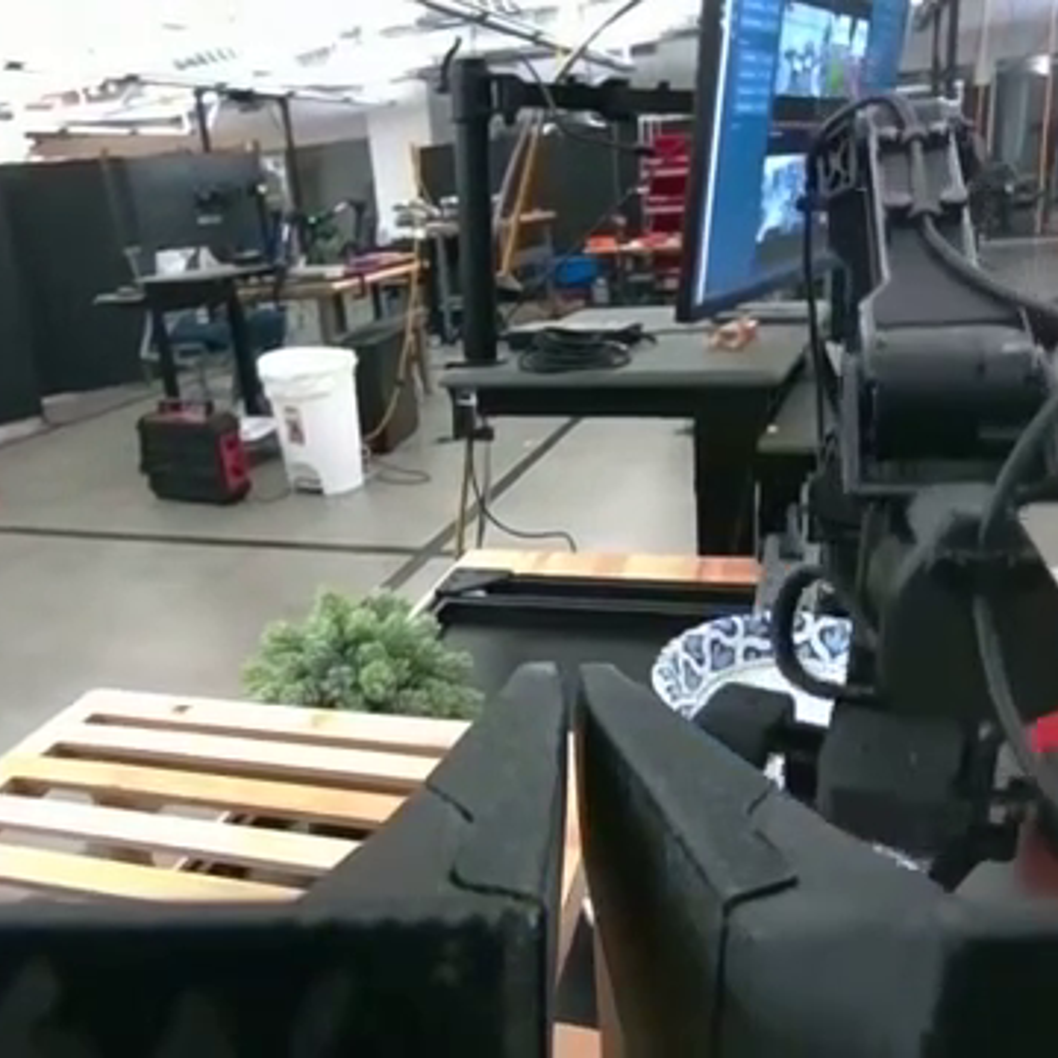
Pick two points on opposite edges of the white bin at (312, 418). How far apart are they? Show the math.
True size ≈ 38.7 cm
Edge pixels: (276, 424), (358, 416)
Size in pixels = √((358 − 276)² + (424 − 416)²) = 82 px
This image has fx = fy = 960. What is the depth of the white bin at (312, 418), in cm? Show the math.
Distance from the camera = focal length × true size / size in pixels = 960 × 38.7 / 82 = 453.1 cm
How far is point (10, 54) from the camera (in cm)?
495.3
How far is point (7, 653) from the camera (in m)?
3.099
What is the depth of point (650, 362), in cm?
130.8
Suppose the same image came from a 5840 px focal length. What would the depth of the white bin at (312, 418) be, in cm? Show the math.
Distance from the camera = focal length × true size / size in pixels = 5840 × 38.7 / 82 = 2756.2 cm
